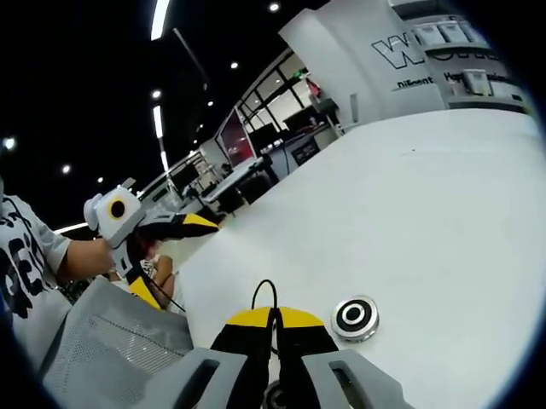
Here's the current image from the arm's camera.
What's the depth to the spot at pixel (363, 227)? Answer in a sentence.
The estimated depth of the spot at pixel (363, 227) from the camera is 23.7 centimeters.
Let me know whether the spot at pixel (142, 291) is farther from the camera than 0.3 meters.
No.
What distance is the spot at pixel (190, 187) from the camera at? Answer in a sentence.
In camera coordinates, the spot at pixel (190, 187) has a depth of 328.1 centimeters.
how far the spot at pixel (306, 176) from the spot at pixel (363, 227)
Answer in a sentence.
Taking depth into account, the spot at pixel (306, 176) and the spot at pixel (363, 227) are 37.8 centimeters apart.
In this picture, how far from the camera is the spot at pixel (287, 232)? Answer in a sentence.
In this image, the depth of the spot at pixel (287, 232) is roughly 34.5 centimeters.
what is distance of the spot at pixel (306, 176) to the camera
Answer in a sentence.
Seen from the camera, the spot at pixel (306, 176) lies at a depth of 58.2 centimeters.
